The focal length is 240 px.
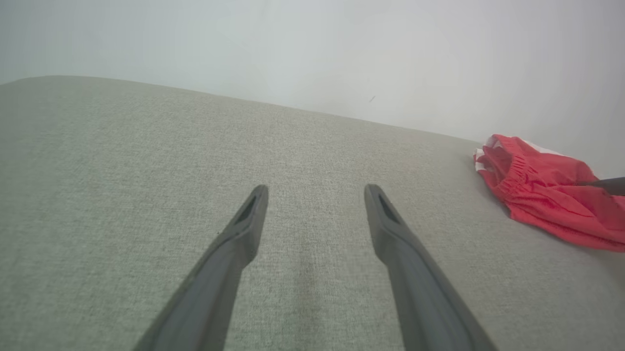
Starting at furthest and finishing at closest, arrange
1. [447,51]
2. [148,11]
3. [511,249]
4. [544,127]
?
[544,127]
[447,51]
[148,11]
[511,249]

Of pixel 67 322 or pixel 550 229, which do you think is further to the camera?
pixel 550 229

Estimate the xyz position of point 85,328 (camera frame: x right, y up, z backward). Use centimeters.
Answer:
(-11.5, -7.2, -11.1)

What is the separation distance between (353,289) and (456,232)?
0.429 feet

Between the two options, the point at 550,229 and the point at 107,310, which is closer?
the point at 107,310

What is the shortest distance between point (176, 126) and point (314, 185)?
6.53 inches

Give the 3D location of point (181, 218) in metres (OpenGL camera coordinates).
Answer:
(-0.094, -0.023, -0.167)

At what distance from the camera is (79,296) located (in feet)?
0.39

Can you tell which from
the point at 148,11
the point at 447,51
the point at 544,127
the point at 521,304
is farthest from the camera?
the point at 544,127

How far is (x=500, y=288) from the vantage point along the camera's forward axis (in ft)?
0.62

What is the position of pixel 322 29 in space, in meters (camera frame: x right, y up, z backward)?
(0.019, 0.316, -0.469)

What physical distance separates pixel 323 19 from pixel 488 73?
0.44 metres

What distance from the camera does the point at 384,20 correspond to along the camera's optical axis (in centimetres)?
47.5

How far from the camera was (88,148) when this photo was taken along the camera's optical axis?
0.654 ft

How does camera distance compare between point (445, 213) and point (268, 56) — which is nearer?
point (445, 213)

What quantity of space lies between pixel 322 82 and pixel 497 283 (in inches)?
19.12

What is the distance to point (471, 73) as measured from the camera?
1.871ft

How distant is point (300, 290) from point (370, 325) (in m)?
0.05

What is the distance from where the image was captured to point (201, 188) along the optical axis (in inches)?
7.52

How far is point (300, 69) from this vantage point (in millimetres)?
511

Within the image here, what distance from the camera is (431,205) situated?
24.4cm

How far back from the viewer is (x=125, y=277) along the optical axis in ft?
0.43

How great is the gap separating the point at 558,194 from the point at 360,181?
223 mm
